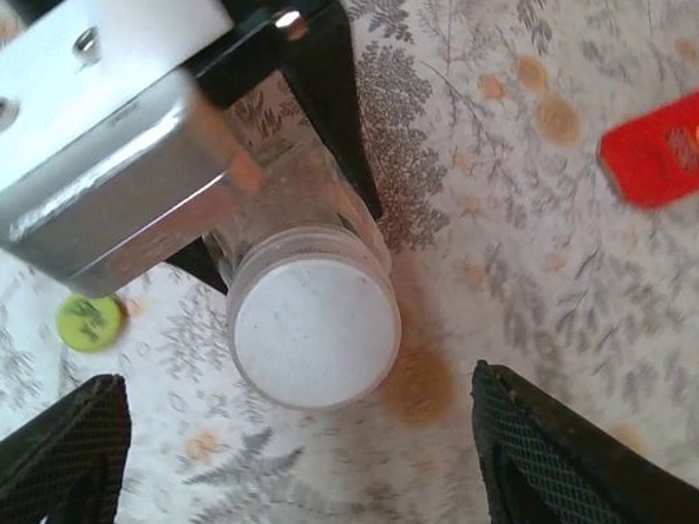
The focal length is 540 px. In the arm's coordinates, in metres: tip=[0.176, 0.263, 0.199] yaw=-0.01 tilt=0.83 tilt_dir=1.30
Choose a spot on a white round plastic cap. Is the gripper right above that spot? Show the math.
White round plastic cap: pixel (317, 326)
Going straight down, the gripper lands at: (269, 395)
Gap right in the picture: about 0.009 m
Gap up in the picture: about 0.014 m
Picture right, in the arm's axes = (cos(yaw), sin(yaw)) = (cos(-0.01), sin(-0.01)) = (1.000, -0.010)
Picture up, in the arm's axes = (-sin(yaw), cos(yaw)) = (0.010, 1.000)
Move = gap right * picture right + gap up * picture up = 0.009 * (1.000, -0.010) + 0.014 * (0.010, 1.000) = (0.009, 0.014) m
New position = tip + move = (0.176, 0.263) + (0.009, 0.014) = (0.185, 0.277) m
Distance to move = sqrt(0.009^2 + 0.014^2) = 0.017 m
Lined up (within 0.02 m)? 0.017 < 0.02, so yes
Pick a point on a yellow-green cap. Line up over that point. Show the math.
Yellow-green cap: pixel (89, 321)
Going straight down, the gripper lands at: (269, 395)
Gap right in the picture: about -0.053 m
Gap up in the picture: about 0.034 m
Picture right, in the arm's axes = (cos(yaw), sin(yaw)) = (cos(-0.01), sin(-0.01)) = (1.000, -0.010)
Picture up, in the arm's axes = (-sin(yaw), cos(yaw)) = (0.010, 1.000)
Move = gap right * picture right + gap up * picture up = -0.053 * (1.000, -0.010) + 0.034 * (0.010, 1.000) = (-0.053, 0.035) m
New position = tip + move = (0.176, 0.263) + (-0.053, 0.035) = (0.123, 0.298) m
Distance to move = sqrt((-0.053)^2 + 0.035^2) = 0.064 m
Already lined up (within 0.02 m)? 0.064 >= 0.02, so no
